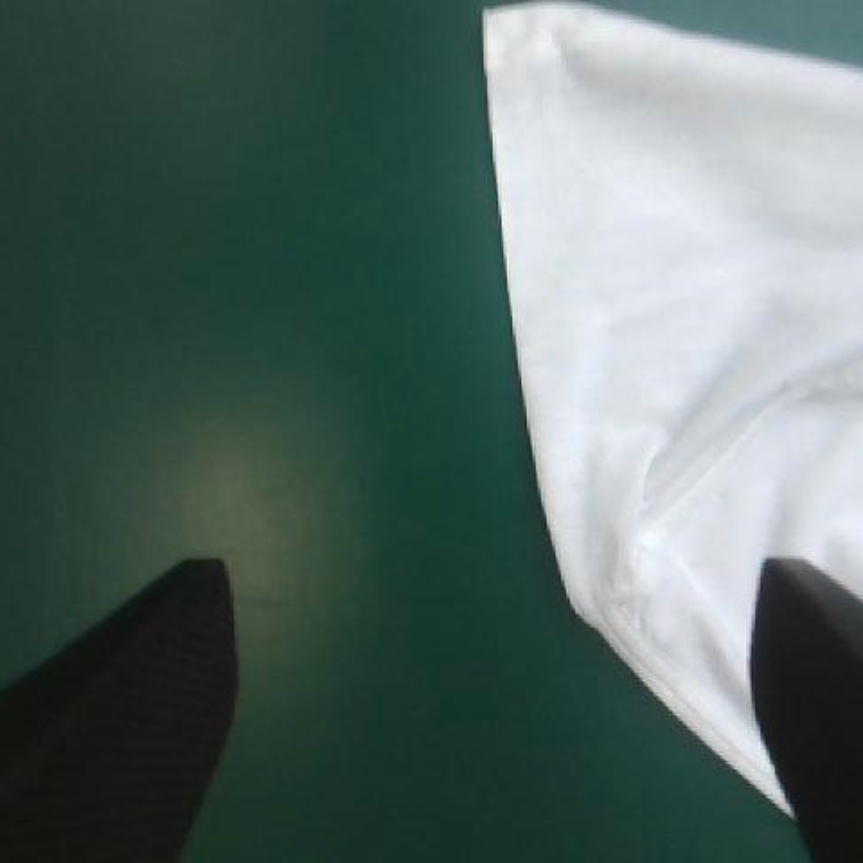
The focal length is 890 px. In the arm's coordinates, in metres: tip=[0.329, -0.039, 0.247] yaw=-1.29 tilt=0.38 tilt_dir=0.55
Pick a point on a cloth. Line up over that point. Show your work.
Cloth: pixel (791, 268)
Spot straight below the gripper: (548, 485)
Offset right in the picture ~ 0.075 m
Offset up in the picture ~ 0.066 m
Picture right, in the arm's axes = (cos(yaw), sin(yaw)) = (cos(-1.29), sin(-1.29)) = (0.277, -0.961)
Picture up, in the arm's axes = (-sin(yaw), cos(yaw)) = (0.961, 0.277)
Move = offset right * picture right + offset up * picture up = 0.075 * (0.277, -0.961) + 0.066 * (0.961, 0.277) = (0.084, -0.054) m
Target = tip + move = (0.329, -0.039) + (0.084, -0.054) = (0.413, -0.093) m
Distance to move = sqrt(0.084**2 + (-0.054)**2) = 0.100 m
Already lined up (within 0.02 m)? 0.100 >= 0.02, so no
